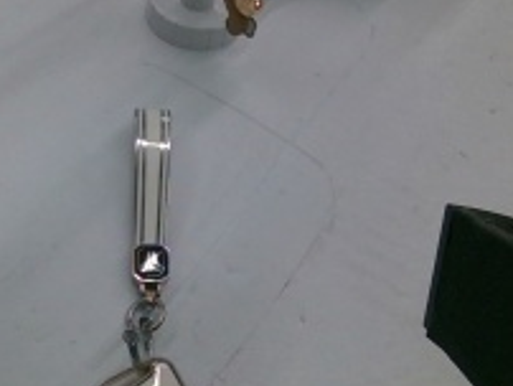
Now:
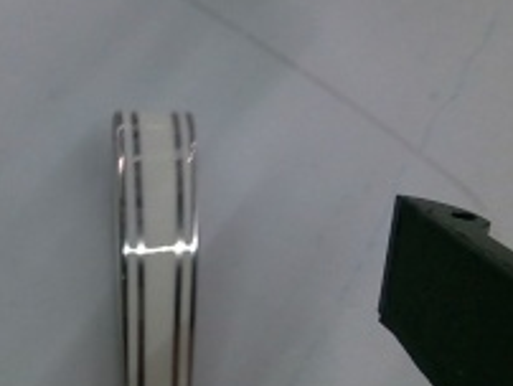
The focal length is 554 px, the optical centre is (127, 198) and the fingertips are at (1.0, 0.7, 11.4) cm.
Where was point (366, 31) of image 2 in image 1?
[265, 91]
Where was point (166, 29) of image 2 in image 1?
[162, 87]
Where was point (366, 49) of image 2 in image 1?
[265, 99]
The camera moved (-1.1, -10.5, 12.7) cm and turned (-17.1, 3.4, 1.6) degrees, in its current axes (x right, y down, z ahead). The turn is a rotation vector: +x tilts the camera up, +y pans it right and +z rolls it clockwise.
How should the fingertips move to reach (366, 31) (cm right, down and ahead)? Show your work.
Same point in image 1: (265, 91)
Lens distortion: small
With the camera's turn undone = (265, 91) rotated by (17.1, -3.4, -1.6) degrees = (238, -98)
Parallax in y = -98 - 31 = -129 px
Pixels from centre = -98 - 198 = -296 px
Depth = (focal length × move down - pixels from centre × move ahead) / parallax = (554 × (-10.5) - (-296) × 12.7) / (-129) = (-5817 - (-3759.2)) / (-129) = -2057.8 / (-129) = 16.0 cm
Right of the camera = (x - centre x) × depth / focal length = (366 - 127) × 16.0 / 554 = 6.9 cm
Down from the camera = (y - centre y) × depth / focal length = (31 - 198) × 16.0 / 554 = -4.8 cm
Offset = (right, down, depth) - fingertips = (6.9, -4.8, 16.0) - (1.0, 0.7, 11.4) = (5.9, -5.5, 4.6) cm
Between the fingers? no
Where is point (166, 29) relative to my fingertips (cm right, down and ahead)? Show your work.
Same point in image 1: (162, 87)
Lens distortion: small
With the camera's turn undone = (162, 87) rotated by (17.1, -3.4, -1.6) degrees = (125, -102)
Parallax in y = -102 - 29 = -131 px
Pixels from centre = -102 - 198 = -300 px
Depth = (focal length × move down - pixels from centre × move ahead) / parallax = (554 × (-10.5) - (-300) × 12.7) / (-131) = (-5817 - (-3810)) / (-131) = -2007 / (-131) = 15.3 cm
Right of the camera = (x - centre x) × depth / focal length = (166 - 127) × 15.3 / 554 = 1.1 cm
Down from the camera = (y - centre y) × depth / focal length = (29 - 198) × 15.3 / 554 = -4.7 cm
Offset = (right, down, depth) - fingertips = (1.1, -4.7, 15.3) - (1.0, 0.7, 11.4) = (0.1, -5.4, 3.9) cm
Between the fingers? no
